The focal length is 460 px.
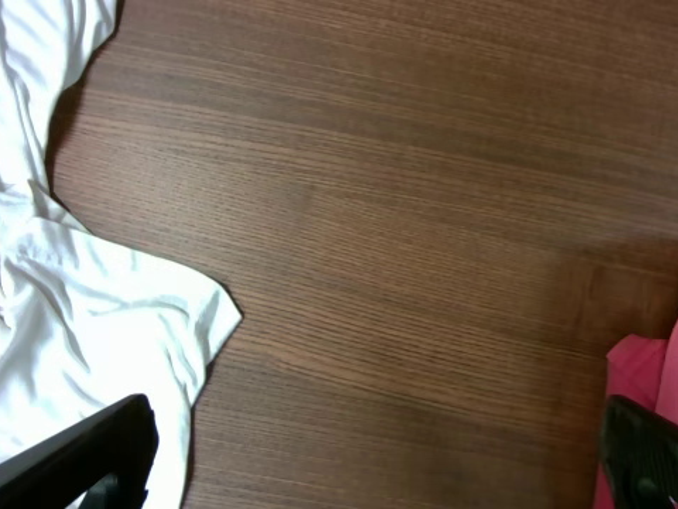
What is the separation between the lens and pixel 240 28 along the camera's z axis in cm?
25.8

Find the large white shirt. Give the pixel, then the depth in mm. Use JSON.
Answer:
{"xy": [13, 311], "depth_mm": 233}

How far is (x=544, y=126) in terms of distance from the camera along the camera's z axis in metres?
0.25

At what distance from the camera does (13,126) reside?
0.799ft

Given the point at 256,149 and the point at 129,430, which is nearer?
the point at 129,430

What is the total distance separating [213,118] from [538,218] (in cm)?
18.8

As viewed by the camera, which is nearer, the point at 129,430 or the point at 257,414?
the point at 129,430

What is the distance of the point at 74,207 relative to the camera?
256 millimetres

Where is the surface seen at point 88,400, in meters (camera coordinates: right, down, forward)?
(-0.129, 0.076, 0.248)

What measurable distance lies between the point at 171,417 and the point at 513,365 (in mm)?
184

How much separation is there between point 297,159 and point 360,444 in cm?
15.9

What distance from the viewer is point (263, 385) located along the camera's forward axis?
25.0 centimetres

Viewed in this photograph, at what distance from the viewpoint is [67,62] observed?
24.8cm

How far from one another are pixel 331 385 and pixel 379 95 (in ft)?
0.53

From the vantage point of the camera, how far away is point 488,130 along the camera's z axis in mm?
251

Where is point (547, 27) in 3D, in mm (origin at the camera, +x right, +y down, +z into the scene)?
(120, -131, 252)

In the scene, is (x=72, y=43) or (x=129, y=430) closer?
(x=129, y=430)

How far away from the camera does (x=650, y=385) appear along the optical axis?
0.702ft
